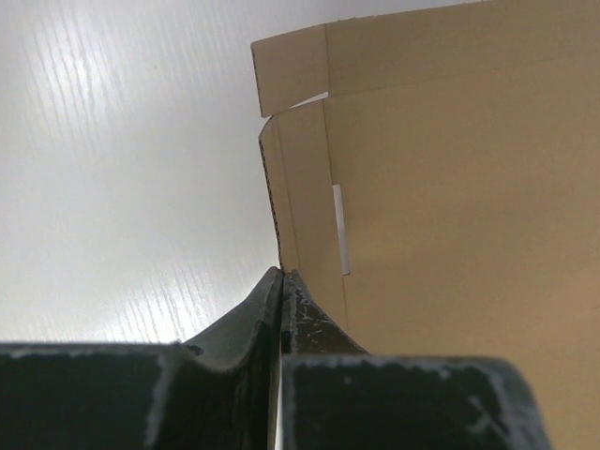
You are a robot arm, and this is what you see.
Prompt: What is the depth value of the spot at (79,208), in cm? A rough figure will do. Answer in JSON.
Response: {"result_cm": 23}

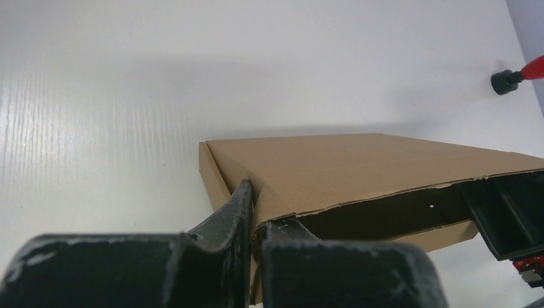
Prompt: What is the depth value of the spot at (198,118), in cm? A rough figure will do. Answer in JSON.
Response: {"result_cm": 25}

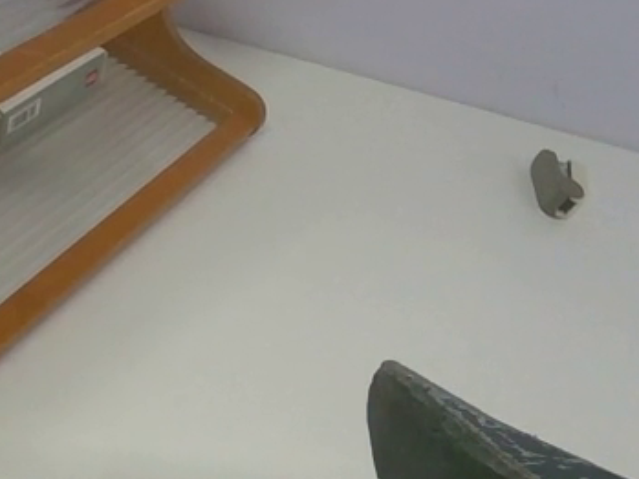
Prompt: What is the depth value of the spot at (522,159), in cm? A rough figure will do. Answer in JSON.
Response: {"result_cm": 76}

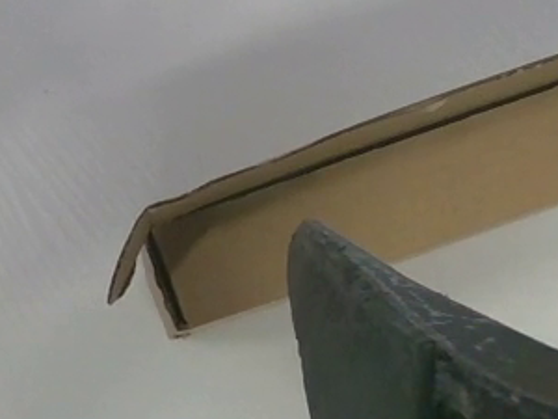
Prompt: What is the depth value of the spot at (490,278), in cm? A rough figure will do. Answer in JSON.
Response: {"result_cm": 37}

